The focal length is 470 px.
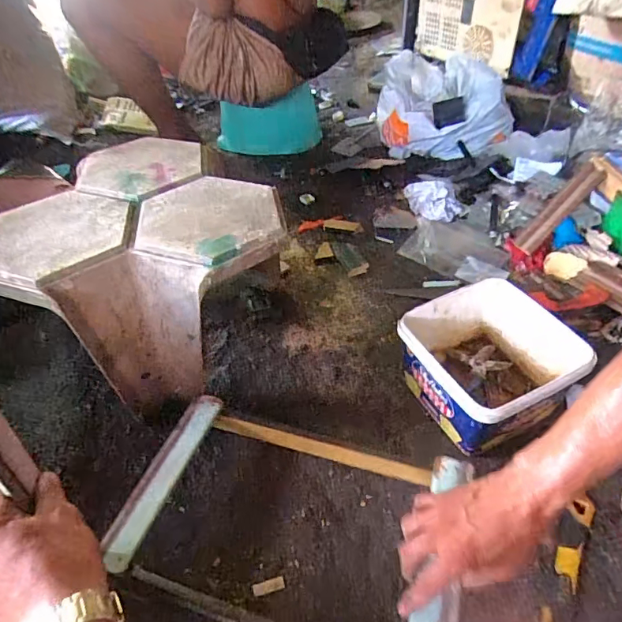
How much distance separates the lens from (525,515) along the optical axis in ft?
1.375

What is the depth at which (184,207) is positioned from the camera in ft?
2.065

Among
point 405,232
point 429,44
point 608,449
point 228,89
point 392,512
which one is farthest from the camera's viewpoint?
point 429,44

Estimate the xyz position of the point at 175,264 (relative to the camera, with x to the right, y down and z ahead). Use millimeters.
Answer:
(-164, -56, 568)

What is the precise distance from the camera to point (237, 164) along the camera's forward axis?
1274 millimetres

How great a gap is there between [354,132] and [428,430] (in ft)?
3.548

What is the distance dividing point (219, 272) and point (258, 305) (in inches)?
11.73

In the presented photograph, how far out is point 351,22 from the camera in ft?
6.794

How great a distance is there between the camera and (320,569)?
0.547 metres

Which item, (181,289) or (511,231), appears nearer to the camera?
(181,289)

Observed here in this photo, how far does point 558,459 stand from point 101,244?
547 mm

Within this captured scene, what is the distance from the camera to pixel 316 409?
684 mm

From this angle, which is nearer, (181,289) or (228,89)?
(181,289)

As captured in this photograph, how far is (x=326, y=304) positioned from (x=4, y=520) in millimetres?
627

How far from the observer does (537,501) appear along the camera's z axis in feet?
1.370

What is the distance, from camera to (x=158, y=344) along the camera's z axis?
65.1cm

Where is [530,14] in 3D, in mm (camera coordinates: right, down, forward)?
(503, -678, 1074)

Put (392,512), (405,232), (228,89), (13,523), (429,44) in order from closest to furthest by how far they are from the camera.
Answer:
(13,523), (392,512), (405,232), (228,89), (429,44)

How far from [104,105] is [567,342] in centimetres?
140.7

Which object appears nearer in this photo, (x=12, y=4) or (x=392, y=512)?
(x=392, y=512)

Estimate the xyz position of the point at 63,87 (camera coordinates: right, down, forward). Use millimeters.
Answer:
(-699, -632, 1326)

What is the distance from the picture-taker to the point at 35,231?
594 millimetres

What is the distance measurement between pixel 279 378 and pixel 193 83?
80.7cm
